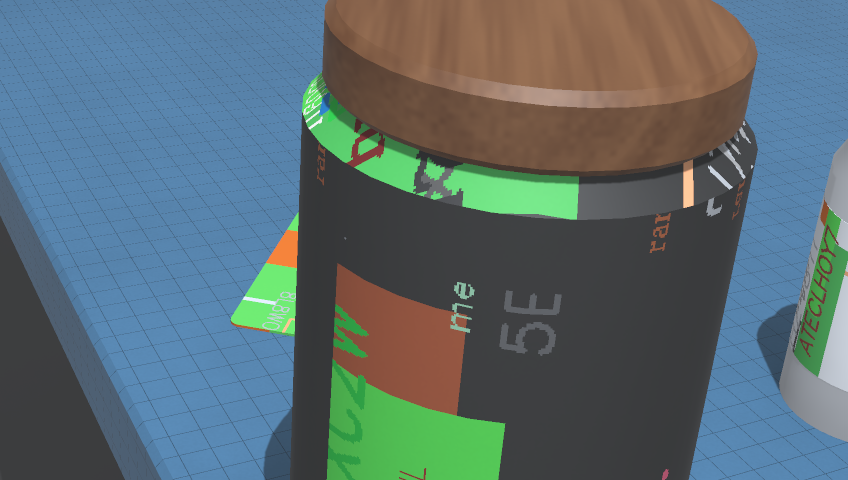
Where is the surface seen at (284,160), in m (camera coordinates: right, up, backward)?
(-0.051, 0.029, -0.490)

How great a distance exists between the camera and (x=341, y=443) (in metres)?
0.254

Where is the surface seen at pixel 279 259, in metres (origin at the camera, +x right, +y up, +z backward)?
(-0.046, -0.006, -0.424)

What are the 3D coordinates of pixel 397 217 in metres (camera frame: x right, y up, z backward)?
(-0.004, 0.004, -0.224)

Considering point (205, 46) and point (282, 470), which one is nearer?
point (282, 470)

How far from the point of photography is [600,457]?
242 mm

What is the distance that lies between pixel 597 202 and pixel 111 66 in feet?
1.248

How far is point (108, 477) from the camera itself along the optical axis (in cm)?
78.1

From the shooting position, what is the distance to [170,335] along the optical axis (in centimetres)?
38.2

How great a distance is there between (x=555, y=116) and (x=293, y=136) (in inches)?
12.09

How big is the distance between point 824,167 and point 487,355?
1.078 feet

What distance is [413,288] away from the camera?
22.8 cm

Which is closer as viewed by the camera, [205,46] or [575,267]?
[575,267]

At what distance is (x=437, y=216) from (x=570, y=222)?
2.2cm

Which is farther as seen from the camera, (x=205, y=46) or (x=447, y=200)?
(x=205, y=46)

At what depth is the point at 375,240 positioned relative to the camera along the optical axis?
22.9 centimetres

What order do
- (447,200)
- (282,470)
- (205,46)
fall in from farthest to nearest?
(205,46) → (282,470) → (447,200)

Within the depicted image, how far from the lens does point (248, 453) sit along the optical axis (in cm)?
33.8

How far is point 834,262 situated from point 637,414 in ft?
0.423

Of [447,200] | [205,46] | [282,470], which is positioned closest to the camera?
[447,200]

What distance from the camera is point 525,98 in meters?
0.210

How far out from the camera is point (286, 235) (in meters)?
0.438

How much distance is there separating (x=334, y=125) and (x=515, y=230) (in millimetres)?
40
